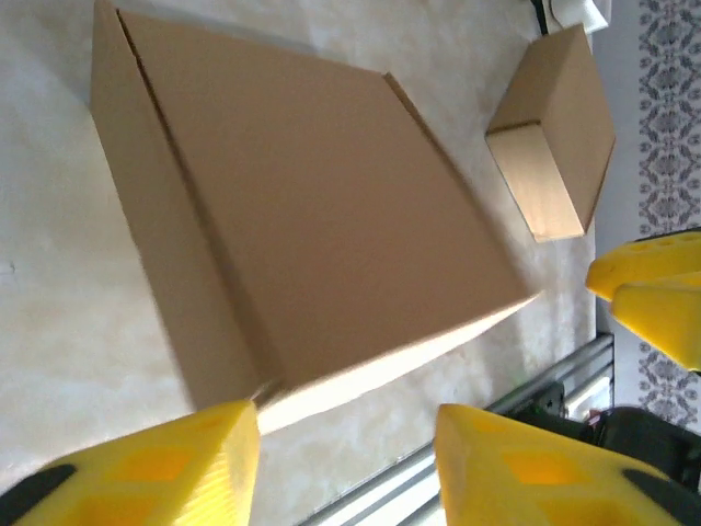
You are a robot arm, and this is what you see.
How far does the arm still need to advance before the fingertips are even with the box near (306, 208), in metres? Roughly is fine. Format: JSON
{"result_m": 0.07}
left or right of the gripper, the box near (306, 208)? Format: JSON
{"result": "left"}
